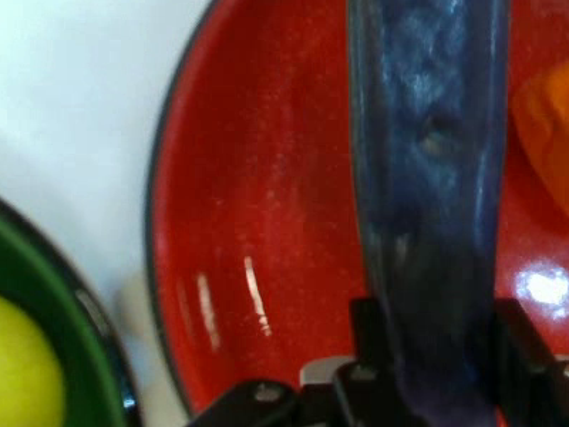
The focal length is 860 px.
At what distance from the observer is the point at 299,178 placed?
283 mm

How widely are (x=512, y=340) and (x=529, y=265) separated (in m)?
0.12

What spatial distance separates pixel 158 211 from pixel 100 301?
0.179 feet

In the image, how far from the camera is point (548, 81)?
0.23m

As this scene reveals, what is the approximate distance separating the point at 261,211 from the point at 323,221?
0.068ft

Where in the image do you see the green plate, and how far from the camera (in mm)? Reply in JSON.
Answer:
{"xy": [88, 299], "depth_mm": 260}

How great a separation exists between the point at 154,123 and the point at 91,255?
49mm

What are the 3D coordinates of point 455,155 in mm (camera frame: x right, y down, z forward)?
(33, -11, 166)

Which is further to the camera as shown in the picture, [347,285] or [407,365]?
[347,285]

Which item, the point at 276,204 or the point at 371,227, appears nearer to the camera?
the point at 371,227

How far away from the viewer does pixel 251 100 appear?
0.893 feet

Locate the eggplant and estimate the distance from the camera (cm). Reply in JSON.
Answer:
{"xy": [430, 144], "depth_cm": 16.5}

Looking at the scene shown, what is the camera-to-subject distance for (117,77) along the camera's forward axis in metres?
0.29

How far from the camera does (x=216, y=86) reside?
0.26 m

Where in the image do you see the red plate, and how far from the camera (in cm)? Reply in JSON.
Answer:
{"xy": [253, 228], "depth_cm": 28.0}

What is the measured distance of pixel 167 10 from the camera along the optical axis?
0.30 metres

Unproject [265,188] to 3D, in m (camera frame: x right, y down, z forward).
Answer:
(-0.006, -0.008, 0.281)

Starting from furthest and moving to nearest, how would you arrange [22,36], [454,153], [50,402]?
[22,36] → [50,402] → [454,153]

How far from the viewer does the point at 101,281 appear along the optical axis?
28.8 cm

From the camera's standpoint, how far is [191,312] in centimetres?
25.4
